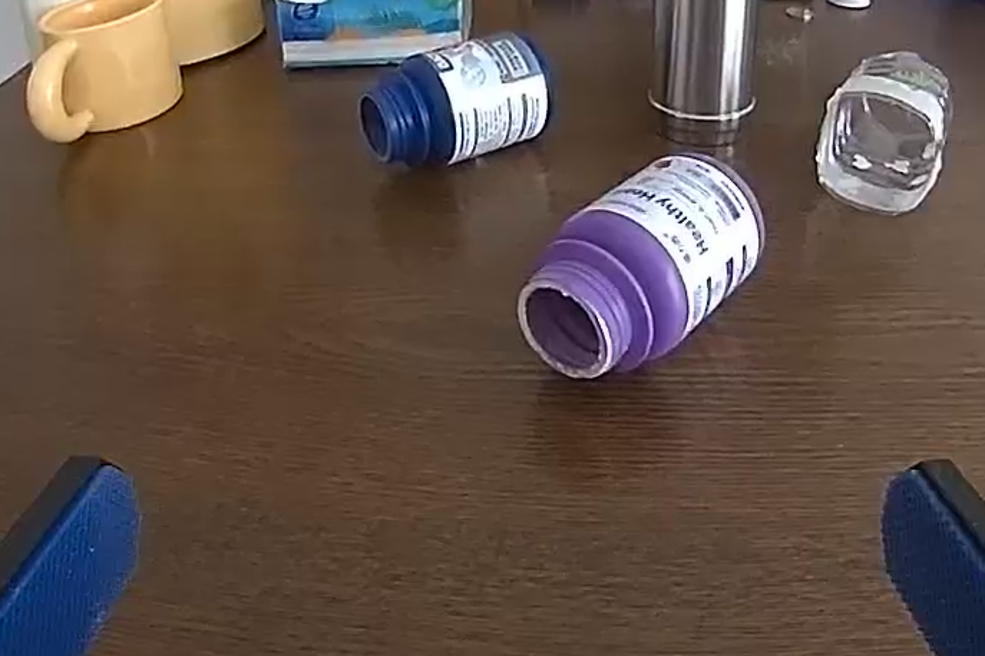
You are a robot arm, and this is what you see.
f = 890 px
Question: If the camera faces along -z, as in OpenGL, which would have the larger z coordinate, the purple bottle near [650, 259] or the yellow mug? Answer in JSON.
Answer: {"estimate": "the purple bottle"}

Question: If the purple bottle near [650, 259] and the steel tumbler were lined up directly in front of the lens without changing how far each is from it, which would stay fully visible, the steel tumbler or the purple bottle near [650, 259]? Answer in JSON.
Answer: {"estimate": "the purple bottle"}

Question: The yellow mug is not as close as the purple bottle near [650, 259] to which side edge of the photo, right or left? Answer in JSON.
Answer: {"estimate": "right"}

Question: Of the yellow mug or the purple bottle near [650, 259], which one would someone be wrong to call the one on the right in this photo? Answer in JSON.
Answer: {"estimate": "the yellow mug"}

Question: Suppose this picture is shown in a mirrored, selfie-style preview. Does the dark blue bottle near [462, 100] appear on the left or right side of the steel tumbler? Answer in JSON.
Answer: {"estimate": "right"}

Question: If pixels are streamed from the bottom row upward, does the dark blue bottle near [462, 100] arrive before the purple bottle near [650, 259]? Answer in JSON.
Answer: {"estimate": "no"}

